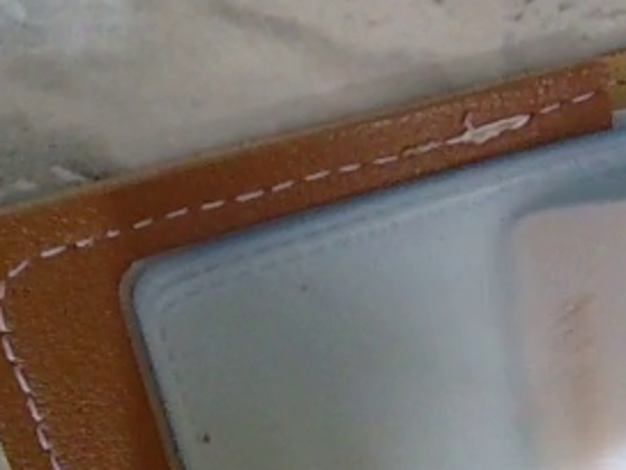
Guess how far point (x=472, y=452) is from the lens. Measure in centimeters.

8.6cm

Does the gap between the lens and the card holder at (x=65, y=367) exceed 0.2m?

no

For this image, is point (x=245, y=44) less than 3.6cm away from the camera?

no

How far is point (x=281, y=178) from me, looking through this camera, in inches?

2.9in

